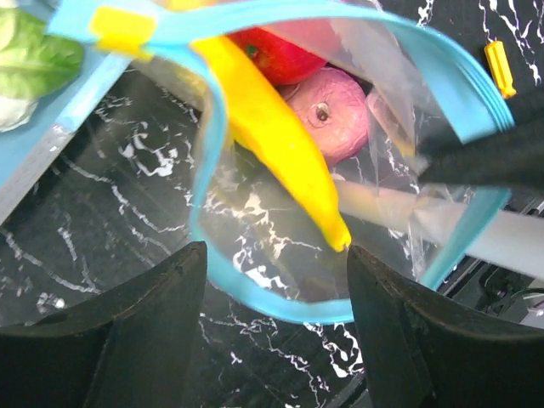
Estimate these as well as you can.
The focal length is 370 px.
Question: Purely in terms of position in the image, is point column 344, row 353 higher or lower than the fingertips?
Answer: lower

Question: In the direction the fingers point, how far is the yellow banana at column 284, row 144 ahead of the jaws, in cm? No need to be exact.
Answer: 9 cm

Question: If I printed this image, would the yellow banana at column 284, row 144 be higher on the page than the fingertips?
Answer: yes

